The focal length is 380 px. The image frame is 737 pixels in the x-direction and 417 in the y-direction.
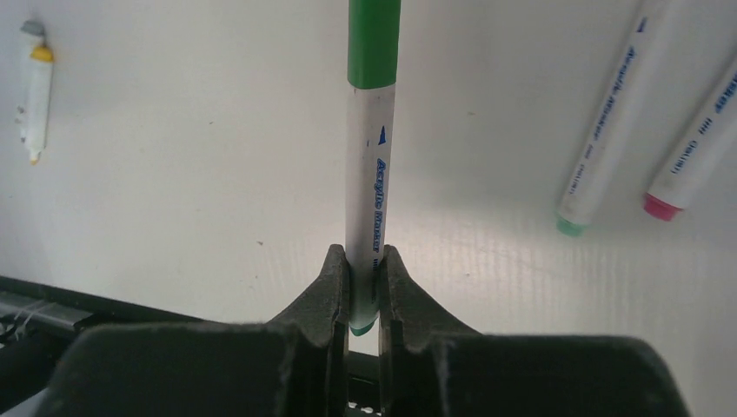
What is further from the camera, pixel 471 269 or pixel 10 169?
pixel 10 169

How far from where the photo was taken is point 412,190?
0.186 metres

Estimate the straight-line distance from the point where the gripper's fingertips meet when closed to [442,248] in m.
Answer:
0.053

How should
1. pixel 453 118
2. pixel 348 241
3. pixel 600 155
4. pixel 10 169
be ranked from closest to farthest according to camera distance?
pixel 348 241 < pixel 600 155 < pixel 453 118 < pixel 10 169

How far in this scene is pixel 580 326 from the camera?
16.9cm

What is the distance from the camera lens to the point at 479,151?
6.56 inches

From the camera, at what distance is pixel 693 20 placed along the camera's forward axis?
0.123 meters

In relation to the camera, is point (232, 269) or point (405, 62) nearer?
point (405, 62)

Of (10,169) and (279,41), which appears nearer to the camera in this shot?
(279,41)

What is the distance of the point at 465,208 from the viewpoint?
0.177 metres

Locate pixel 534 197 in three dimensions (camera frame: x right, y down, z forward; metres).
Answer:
(0.070, -0.005, 0.162)

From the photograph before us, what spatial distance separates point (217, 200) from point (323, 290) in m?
0.181

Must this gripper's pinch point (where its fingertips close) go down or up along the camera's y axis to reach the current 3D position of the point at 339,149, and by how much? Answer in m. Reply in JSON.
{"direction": "up", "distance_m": 0.048}

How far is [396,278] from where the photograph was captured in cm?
10.6

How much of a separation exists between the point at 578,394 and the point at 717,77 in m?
0.147

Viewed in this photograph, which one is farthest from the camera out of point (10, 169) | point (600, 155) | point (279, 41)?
point (10, 169)

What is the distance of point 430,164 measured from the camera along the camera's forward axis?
178 mm

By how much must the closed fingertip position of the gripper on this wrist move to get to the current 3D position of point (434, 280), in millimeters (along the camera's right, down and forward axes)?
(34, 20, 46)

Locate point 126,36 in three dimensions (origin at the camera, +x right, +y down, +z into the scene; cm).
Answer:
(-16.2, -11.4, 24.6)

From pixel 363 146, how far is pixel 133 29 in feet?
0.755

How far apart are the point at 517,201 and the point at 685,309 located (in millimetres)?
77

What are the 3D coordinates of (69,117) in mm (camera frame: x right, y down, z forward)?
(-246, -74, 301)

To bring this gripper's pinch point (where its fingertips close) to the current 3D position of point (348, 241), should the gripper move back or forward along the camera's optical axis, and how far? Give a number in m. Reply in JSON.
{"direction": "back", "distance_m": 0.033}

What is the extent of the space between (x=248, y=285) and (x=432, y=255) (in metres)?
0.139

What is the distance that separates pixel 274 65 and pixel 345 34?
0.151ft

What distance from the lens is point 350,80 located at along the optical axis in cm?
9.3

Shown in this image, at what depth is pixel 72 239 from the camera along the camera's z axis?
0.356m
